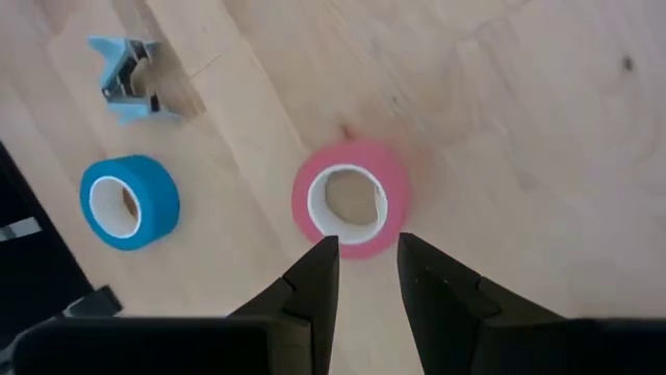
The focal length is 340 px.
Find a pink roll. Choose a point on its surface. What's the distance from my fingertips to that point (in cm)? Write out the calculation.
Where the fingertips would meet: at (367, 248), depth ~ 10.9 cm
Pink roll: at (361, 156), depth ~ 16.6 cm
Ahead = object depth - fingertip depth = 16.6 - 10.9 = 5.7 cm
Right of the fingertips ~ 0.3 cm
Down from the fingertips ~ -3.5 cm
Straight-line distance = sqrt(ahead**2 + right**2 + down**2) = sqrt(5.7**2 + 0.3**2 + (-3.5)**2) = 6.7 cm
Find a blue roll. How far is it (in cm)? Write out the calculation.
Position in the image: (137, 176)
Edges: (109, 159), (151, 242)
Span in pixels = sqrt((151 - 109)**2 + (242 - 159)**2) = 93 px
True span ~ 5.9 cm
Depth = focal length * true span / span in pixels = 340 * 5.9 / 93 = 21.6 cm
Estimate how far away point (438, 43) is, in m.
0.165
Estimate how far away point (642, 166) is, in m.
0.151
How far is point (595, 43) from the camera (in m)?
0.146
